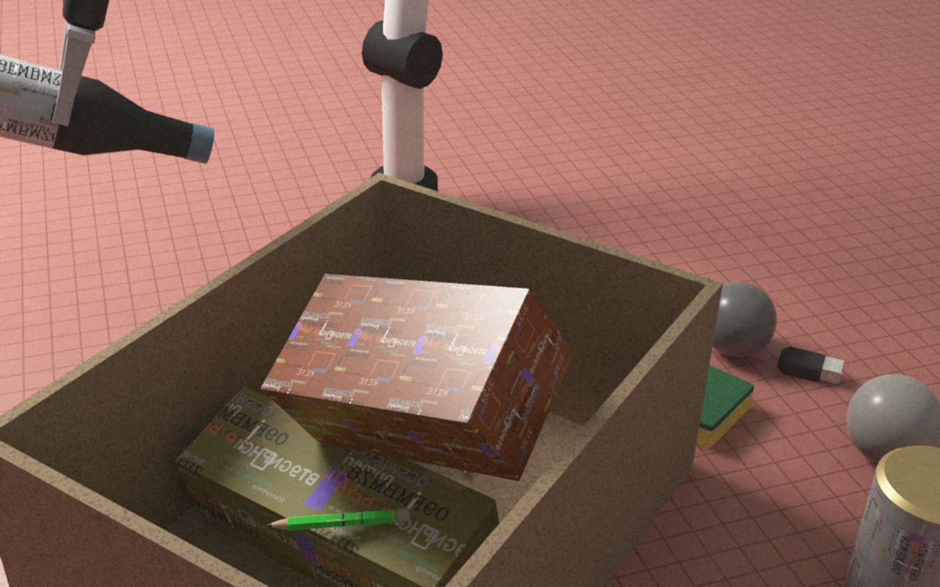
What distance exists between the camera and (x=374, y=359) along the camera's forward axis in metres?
0.703

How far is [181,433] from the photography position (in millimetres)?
811

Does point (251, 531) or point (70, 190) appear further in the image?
point (70, 190)

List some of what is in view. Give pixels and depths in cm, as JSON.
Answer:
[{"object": "bottle", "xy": [91, 117], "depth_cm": 86.0}, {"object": "ball", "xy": [744, 320], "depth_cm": 98.1}]

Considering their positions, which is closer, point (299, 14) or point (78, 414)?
point (78, 414)

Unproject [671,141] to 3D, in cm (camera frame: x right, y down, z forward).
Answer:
(24.5, -18.4, 139.3)

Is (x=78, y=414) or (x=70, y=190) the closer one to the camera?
(x=78, y=414)

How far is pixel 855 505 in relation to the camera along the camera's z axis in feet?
2.847

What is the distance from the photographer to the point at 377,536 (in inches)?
28.41

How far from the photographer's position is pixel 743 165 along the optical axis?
1343 mm

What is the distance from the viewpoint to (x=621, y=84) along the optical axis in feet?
5.047

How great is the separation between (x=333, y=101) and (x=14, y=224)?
0.445m

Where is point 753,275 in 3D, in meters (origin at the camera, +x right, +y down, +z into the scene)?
(0.282, -0.018, 1.140)

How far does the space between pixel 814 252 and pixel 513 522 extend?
681 millimetres

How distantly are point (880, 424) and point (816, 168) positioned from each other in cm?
54.1

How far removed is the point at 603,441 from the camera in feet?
2.252

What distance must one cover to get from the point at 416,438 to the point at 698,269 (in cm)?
53.5

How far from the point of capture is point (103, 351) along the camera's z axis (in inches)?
28.66
